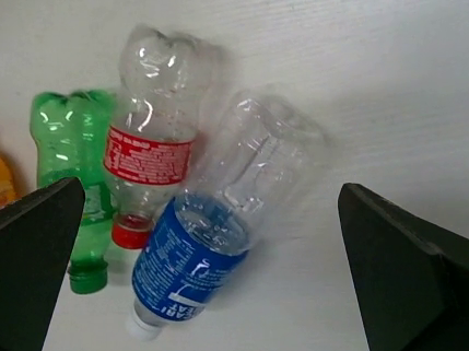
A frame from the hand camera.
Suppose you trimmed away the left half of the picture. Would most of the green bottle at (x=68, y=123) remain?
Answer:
no
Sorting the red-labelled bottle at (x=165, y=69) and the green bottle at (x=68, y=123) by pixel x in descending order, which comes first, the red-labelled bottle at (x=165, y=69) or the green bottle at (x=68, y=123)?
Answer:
the red-labelled bottle
